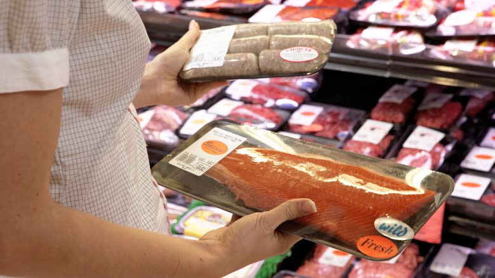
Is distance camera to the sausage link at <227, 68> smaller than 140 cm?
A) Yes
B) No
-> A
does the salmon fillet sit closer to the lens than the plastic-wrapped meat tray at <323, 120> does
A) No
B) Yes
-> B
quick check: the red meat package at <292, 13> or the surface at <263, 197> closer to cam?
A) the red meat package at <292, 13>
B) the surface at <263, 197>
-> B
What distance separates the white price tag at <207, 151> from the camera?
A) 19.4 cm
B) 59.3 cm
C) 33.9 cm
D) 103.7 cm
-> D
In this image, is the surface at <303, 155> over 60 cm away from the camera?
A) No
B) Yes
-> B
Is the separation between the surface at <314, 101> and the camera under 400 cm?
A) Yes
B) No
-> A
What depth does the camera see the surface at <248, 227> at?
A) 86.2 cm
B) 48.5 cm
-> A
